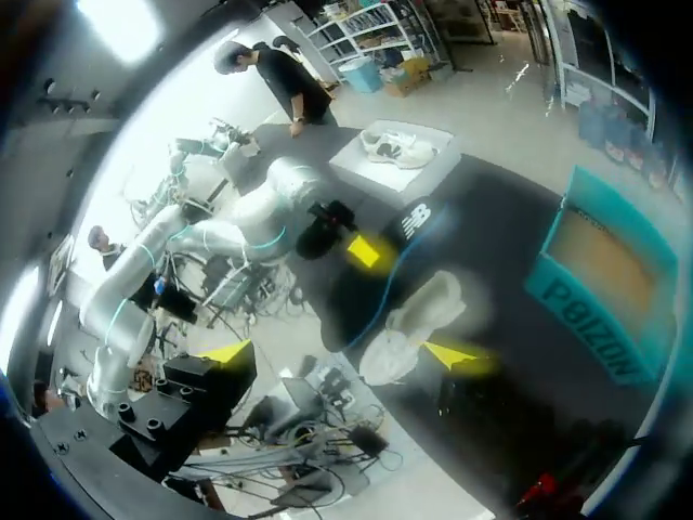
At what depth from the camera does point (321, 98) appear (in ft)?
4.10

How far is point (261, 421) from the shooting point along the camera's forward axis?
98.6 cm

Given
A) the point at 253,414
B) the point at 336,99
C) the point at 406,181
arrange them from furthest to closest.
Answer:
the point at 336,99, the point at 253,414, the point at 406,181

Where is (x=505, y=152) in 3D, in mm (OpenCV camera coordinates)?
(1393, -927, 1376)

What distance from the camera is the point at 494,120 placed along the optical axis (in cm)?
153.9

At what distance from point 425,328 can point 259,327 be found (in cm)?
172.6

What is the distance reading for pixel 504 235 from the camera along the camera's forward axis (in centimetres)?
45.3

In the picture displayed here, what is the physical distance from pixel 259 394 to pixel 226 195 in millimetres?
3720

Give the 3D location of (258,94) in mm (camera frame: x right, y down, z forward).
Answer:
(-1583, -3279, 3377)

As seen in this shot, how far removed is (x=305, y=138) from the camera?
1.29 metres

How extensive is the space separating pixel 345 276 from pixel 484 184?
1.617ft

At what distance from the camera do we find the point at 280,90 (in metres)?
1.13

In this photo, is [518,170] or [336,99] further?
[336,99]

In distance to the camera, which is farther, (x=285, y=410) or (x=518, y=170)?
(x=518, y=170)

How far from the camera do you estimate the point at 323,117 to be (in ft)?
4.48

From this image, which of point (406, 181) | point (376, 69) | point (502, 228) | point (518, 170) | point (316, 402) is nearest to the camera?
point (502, 228)

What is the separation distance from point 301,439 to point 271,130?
243.1 centimetres

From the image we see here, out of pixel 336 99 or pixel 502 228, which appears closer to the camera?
pixel 502 228

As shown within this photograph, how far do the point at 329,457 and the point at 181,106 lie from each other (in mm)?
4909

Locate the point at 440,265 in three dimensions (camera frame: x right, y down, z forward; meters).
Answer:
(0.245, 0.008, 0.518)

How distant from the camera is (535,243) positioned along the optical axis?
0.40 m

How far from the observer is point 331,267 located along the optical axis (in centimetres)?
69.4

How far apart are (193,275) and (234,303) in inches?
62.46
